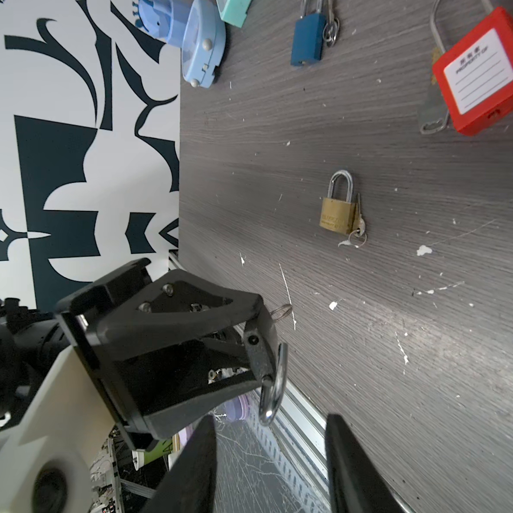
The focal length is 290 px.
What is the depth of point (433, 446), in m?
0.216
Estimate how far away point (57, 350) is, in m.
0.189
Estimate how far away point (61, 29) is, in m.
0.546
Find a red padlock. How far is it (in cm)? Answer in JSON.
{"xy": [485, 73], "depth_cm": 15.8}
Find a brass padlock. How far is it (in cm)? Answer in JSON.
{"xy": [338, 217], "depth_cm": 26.6}
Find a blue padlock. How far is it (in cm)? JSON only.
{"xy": [306, 49], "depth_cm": 28.0}
